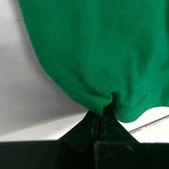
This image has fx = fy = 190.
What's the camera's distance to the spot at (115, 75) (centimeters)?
11.9 centimetres
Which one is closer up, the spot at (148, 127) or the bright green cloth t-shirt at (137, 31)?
the bright green cloth t-shirt at (137, 31)
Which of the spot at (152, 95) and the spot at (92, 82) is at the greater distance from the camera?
the spot at (152, 95)
